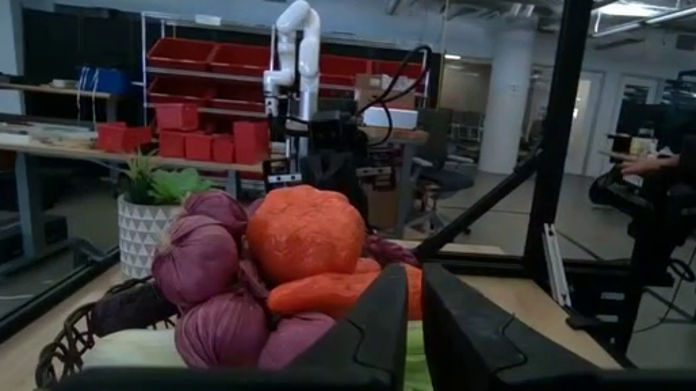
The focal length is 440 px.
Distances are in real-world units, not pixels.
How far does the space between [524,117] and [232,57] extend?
3.27 m

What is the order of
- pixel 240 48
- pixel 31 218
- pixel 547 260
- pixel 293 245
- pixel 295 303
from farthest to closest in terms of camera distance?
pixel 240 48 > pixel 31 218 > pixel 547 260 > pixel 293 245 > pixel 295 303

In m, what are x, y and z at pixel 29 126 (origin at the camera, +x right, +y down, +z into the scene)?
(-1.840, -0.397, 2.678)

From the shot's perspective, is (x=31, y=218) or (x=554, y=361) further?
(x=31, y=218)

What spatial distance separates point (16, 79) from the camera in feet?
13.95

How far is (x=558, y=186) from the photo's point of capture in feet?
2.46

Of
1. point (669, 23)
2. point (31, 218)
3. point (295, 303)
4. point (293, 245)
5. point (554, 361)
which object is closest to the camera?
point (554, 361)

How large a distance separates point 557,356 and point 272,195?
25.1cm

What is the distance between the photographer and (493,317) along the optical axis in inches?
2.88

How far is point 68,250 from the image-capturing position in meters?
3.03

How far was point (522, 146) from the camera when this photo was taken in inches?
198.21

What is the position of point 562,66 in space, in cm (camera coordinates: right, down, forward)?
(35.8, -21.4, 71.0)

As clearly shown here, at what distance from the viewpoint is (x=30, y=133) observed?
252.6 cm

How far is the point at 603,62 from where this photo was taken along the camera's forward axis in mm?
4799

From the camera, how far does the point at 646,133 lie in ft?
15.65

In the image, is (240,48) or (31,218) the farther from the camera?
(240,48)

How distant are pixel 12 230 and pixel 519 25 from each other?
504.3 cm

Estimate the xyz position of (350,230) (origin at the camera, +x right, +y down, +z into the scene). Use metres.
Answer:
(0.002, 0.023, 0.282)

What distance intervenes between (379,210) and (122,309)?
231.9 centimetres

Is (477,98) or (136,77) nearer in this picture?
(136,77)

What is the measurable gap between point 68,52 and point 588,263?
501.8 cm

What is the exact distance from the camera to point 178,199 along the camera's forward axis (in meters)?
0.65

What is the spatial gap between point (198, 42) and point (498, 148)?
338.8cm
